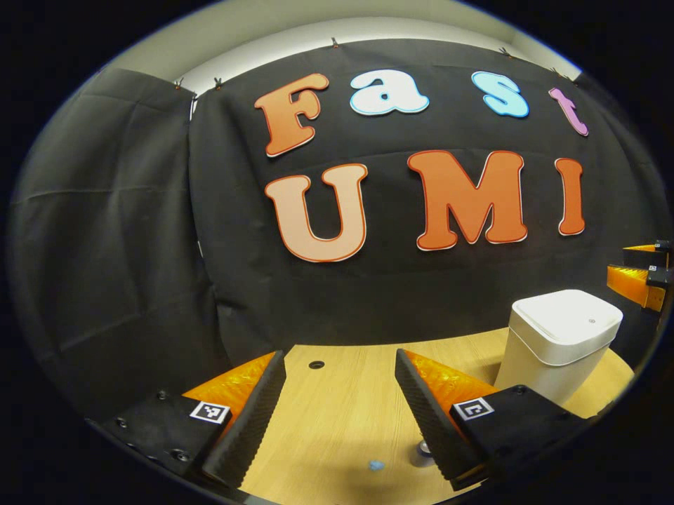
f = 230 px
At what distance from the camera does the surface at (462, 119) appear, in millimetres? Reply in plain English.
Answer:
Along the camera's viewing axis, the surface at (462, 119) is 466 millimetres out.
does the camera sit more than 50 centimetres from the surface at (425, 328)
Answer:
Yes.
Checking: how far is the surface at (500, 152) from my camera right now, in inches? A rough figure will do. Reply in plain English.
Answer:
The camera is separated from the surface at (500, 152) by 18 inches.
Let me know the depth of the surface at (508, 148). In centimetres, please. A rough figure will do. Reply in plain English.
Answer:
The distance from the camera to the surface at (508, 148) is 44 centimetres.
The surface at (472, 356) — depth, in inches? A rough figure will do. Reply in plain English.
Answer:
The surface at (472, 356) has a depth from the camera of 19 inches.
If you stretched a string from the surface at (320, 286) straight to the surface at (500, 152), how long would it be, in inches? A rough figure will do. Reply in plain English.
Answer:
The estimated distance from the surface at (500, 152) to the surface at (320, 286) is 28 inches.
